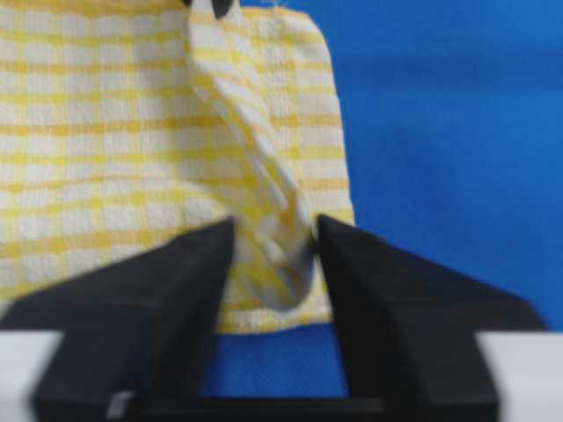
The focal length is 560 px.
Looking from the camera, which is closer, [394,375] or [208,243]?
[394,375]

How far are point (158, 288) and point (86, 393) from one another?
0.075 ft

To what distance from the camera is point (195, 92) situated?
0.220 metres

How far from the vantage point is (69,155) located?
21.9 cm

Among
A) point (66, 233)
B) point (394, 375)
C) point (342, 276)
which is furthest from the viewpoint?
point (66, 233)

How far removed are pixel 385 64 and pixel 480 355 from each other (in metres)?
0.191

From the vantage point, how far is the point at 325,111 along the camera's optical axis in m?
0.228

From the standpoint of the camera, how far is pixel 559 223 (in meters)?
0.232

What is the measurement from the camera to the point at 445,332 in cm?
8.8

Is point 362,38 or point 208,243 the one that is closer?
point 208,243

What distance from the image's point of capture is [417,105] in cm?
24.7

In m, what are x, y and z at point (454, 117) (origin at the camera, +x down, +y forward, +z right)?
(-0.040, 0.246, 0.080)

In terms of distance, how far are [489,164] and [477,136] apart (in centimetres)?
1.4

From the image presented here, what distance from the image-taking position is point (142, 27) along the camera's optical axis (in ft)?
0.755

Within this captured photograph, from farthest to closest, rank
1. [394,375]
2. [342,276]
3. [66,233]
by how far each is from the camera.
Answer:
[66,233] → [342,276] → [394,375]

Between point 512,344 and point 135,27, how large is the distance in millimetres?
199

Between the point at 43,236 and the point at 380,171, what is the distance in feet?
0.439

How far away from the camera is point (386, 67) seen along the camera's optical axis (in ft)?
0.827

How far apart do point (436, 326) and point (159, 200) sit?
0.137m

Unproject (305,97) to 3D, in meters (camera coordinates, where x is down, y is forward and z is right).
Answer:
(-0.045, 0.229, 0.014)

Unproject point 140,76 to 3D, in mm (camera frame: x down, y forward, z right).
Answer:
(-53, 227, -53)

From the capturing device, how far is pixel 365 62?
0.827 feet

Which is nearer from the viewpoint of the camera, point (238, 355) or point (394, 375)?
point (394, 375)
